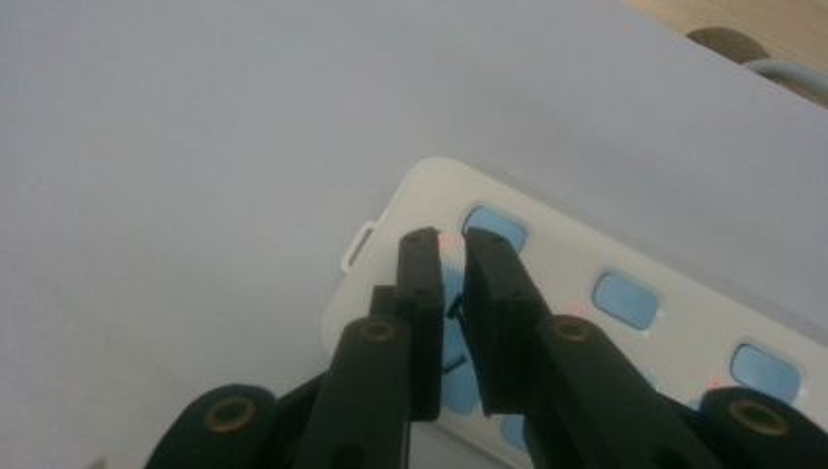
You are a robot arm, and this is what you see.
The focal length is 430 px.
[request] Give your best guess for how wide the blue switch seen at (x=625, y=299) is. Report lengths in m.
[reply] Probably around 0.012 metres.
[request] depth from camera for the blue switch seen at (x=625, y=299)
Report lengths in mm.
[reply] About 122 millimetres.
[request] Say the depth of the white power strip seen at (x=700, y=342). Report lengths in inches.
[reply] 4.7 inches or so.
